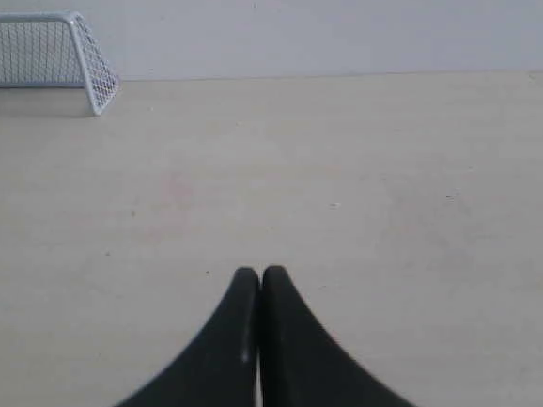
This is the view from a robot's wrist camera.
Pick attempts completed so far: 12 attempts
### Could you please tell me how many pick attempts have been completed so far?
So far, 12 pick attempts have been completed.

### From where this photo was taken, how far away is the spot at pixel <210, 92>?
~63.7 cm

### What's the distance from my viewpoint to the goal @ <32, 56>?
~64.1 cm

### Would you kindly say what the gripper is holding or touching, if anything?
The gripper doesn't appear to be holding or touching anything.

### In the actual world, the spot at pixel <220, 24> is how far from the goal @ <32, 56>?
~26.9 cm

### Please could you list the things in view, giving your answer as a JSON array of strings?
["dark gripper fingers", "pale flat surface", "grey framed object with a mesh or bars", "plain pale background"]

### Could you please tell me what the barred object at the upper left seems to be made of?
Possibly metal or plastic

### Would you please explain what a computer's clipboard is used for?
A clipboard temporarily stores copied or cut data so that it can be pasted elsewhere.

